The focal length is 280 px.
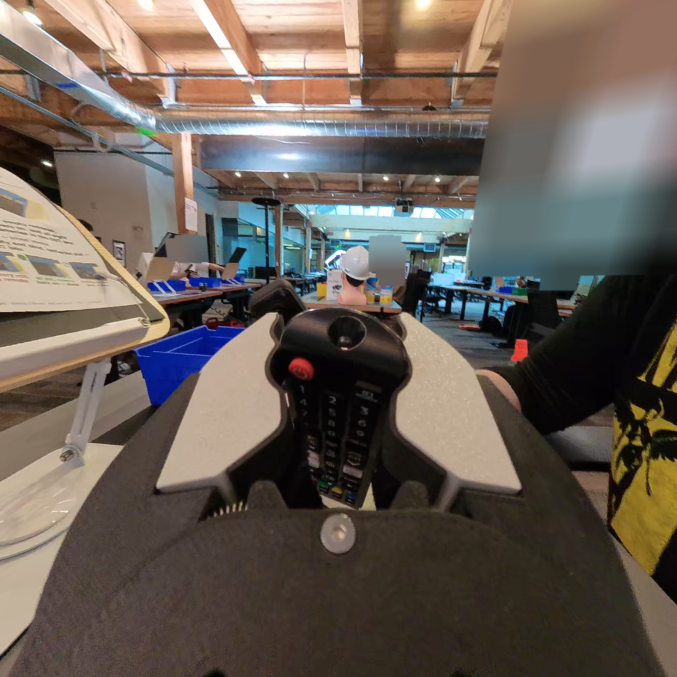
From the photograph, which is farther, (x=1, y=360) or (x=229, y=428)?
(x=1, y=360)

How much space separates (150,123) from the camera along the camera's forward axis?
140.13 inches

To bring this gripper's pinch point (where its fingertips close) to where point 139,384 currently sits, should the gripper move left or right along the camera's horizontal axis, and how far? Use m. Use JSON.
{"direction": "left", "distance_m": 0.404}

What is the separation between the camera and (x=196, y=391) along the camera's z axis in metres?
0.083

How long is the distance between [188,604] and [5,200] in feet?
1.475

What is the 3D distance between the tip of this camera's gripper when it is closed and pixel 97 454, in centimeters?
40.6

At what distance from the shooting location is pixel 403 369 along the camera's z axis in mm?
92

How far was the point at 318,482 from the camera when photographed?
0.130 m

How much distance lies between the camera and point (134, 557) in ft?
0.162

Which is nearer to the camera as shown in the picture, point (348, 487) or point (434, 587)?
point (434, 587)

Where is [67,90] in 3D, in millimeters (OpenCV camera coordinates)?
(-2777, -2542, 2914)

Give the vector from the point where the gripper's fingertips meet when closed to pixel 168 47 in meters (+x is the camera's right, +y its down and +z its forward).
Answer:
(-1.993, -3.406, 3.191)

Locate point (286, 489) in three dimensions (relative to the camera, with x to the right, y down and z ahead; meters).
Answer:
(-0.021, 0.062, 0.116)

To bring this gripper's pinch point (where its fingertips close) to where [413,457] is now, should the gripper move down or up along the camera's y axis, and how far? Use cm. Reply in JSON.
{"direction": "down", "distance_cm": 3.9}

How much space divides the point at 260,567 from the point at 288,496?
83 mm

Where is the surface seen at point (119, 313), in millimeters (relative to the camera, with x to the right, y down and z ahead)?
(-245, -27, 317)

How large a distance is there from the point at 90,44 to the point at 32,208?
498.4 centimetres

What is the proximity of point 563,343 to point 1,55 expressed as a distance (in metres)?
4.480

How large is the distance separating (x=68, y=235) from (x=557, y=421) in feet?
2.142

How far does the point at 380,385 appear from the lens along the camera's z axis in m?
0.092

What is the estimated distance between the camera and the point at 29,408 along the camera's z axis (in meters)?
1.887

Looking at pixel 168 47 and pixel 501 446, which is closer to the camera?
pixel 501 446

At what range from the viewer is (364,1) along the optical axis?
2.673 metres

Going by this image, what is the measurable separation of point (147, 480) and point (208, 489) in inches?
0.54

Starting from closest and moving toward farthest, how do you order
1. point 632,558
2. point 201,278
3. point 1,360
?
1. point 1,360
2. point 632,558
3. point 201,278

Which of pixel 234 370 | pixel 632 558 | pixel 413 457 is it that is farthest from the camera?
pixel 632 558

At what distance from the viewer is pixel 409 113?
3337 millimetres
